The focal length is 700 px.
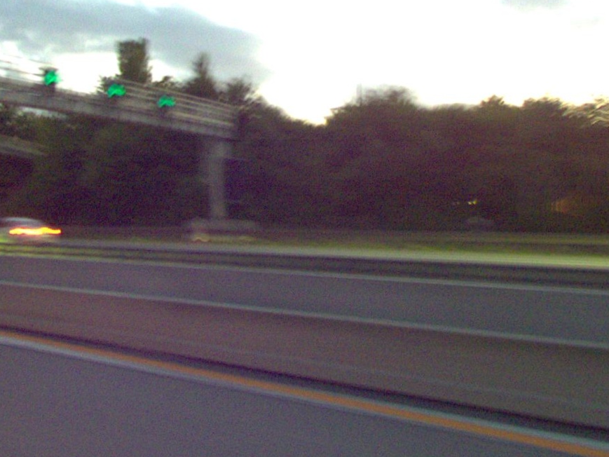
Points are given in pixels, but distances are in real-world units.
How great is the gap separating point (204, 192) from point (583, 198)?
21.0 metres

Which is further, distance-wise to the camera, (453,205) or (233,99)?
(233,99)

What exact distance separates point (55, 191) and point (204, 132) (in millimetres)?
19892

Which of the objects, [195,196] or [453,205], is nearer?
[453,205]

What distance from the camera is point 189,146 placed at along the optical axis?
4622 cm

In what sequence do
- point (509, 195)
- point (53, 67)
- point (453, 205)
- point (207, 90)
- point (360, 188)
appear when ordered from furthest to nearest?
point (207, 90), point (360, 188), point (453, 205), point (509, 195), point (53, 67)

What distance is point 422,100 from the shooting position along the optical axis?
36595 mm

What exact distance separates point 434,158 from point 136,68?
28.9 metres

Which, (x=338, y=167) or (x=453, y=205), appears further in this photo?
(x=338, y=167)

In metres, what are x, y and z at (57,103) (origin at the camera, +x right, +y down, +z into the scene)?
(-10.90, -5.38, 29.61)

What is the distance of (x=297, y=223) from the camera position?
38870mm

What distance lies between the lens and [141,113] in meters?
34.0

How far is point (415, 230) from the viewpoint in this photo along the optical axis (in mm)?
34435

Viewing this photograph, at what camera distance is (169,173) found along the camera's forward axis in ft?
149

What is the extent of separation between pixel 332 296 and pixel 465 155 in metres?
30.6

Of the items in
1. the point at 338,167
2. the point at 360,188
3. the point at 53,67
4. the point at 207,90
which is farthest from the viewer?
the point at 207,90

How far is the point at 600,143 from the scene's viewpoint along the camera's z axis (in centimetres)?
3210

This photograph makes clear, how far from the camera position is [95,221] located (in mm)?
47979

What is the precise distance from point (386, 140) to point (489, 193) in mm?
9234

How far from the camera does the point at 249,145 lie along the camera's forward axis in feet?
139

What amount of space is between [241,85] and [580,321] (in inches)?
1764

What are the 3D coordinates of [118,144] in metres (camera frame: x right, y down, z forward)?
(-12.25, -5.38, 44.86)

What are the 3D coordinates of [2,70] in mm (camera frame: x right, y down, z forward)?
(-11979, -6102, 26270)
